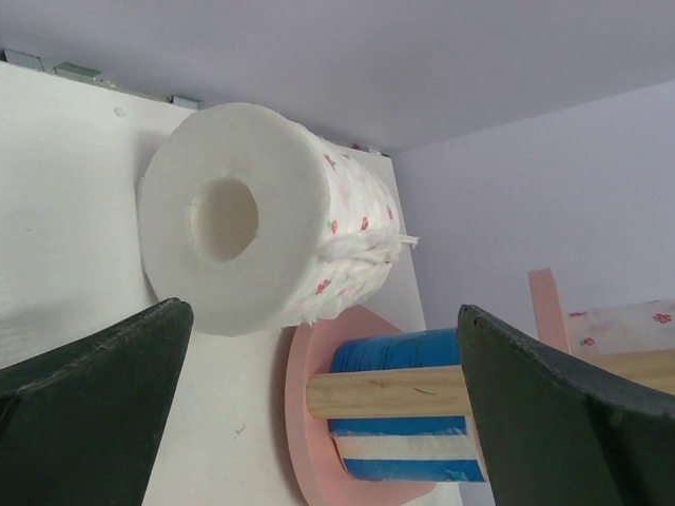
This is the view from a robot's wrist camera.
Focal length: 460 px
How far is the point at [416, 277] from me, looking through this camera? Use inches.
31.7 in
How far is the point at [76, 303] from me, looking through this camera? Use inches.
7.7 in
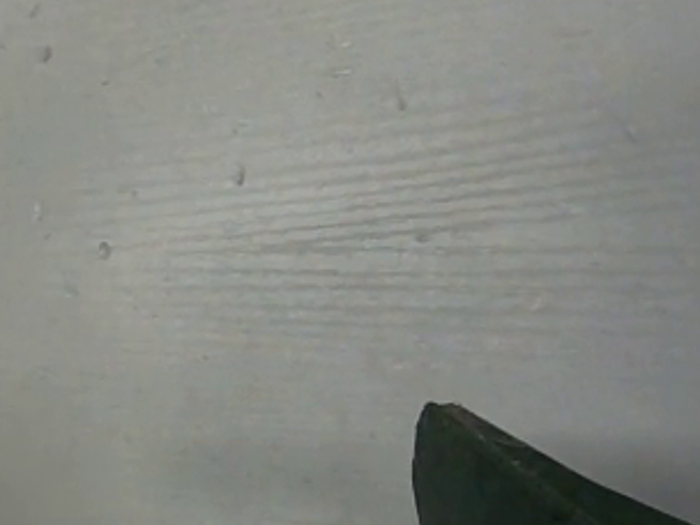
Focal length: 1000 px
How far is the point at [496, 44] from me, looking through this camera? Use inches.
8.4 in
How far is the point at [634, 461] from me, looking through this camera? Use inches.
7.9 in
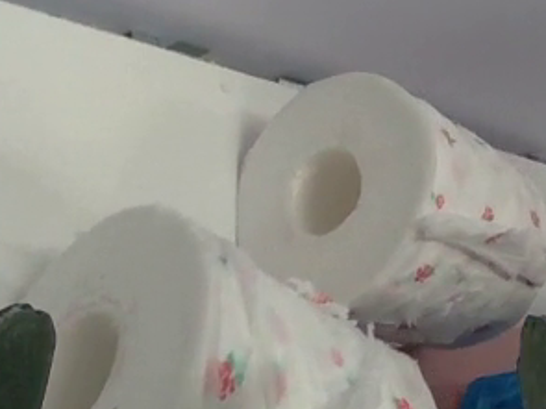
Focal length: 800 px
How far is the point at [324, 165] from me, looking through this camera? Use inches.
14.1 in
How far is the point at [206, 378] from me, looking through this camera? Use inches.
7.6 in
